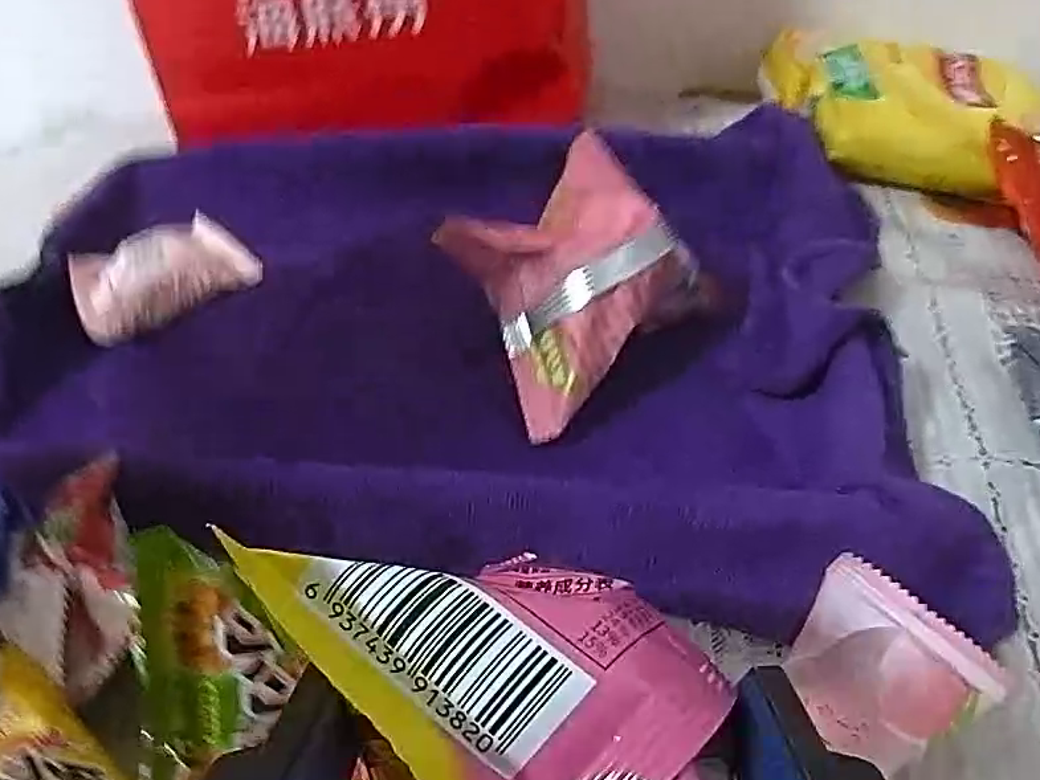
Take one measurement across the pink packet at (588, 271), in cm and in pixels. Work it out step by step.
Real size ≈ 6.2 cm
Endpoints: (502, 328), (664, 222)
Size in the image = √((664 - 502)² + (328 - 222)²) = 194 px
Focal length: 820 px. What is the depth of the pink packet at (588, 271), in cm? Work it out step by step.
Depth = focal length · real size / size in the image = 820 · 6.2 / 194 = 26.2 cm
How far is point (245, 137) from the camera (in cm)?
39.2
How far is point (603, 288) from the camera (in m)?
0.24
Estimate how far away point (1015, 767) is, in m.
0.17
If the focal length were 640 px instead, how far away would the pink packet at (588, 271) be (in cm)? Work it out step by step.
Depth = focal length · real size / size in the image = 640 · 6.2 / 194 = 20.5 cm
